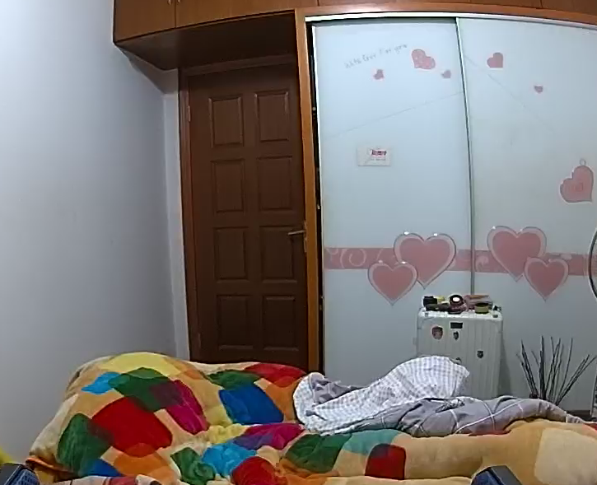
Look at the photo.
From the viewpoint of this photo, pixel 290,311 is 303.5 cm away.
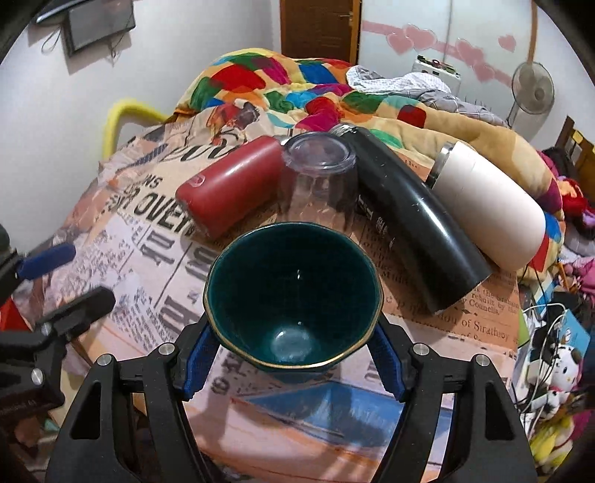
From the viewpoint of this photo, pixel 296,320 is 14.2 cm away.
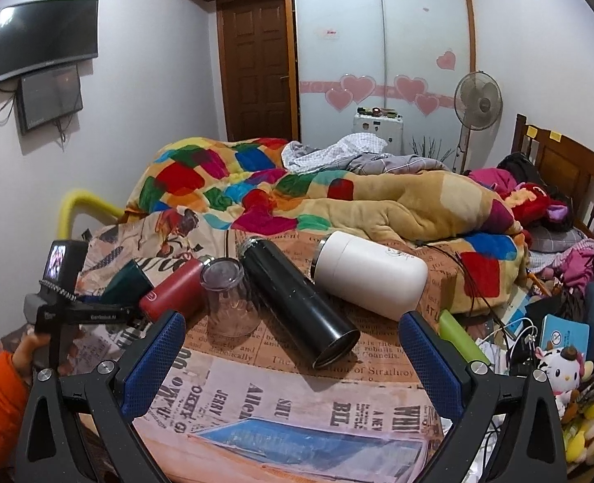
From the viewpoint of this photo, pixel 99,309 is 22.6 cm away.
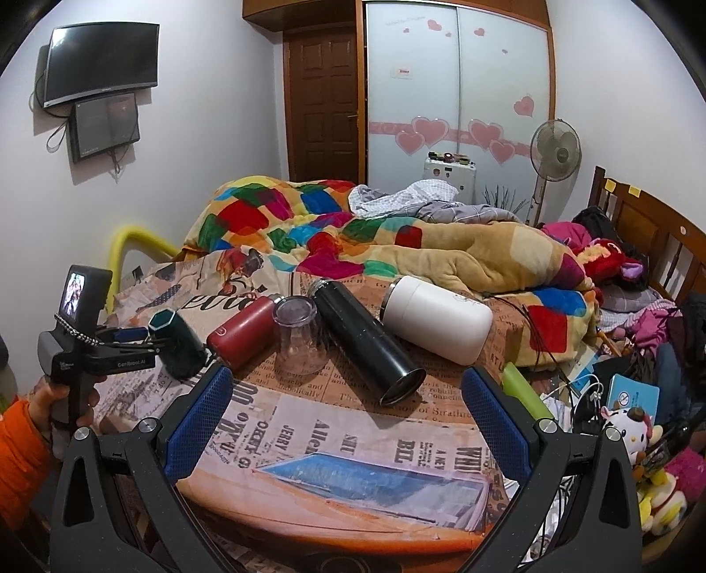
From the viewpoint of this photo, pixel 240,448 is 25.5 cm away.
